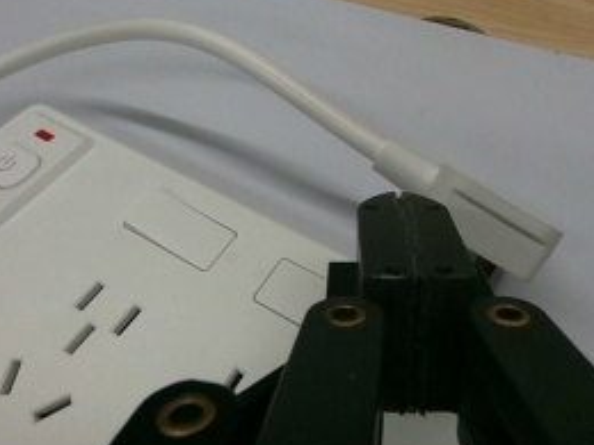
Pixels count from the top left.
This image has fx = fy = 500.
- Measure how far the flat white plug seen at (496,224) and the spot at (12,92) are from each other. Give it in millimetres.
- 199 mm
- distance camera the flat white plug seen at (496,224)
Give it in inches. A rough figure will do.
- 5 in
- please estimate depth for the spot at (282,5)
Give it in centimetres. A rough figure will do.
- 24 cm
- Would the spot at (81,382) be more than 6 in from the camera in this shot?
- no
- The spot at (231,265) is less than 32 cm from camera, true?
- yes
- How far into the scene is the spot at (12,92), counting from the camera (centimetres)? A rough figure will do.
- 22 cm
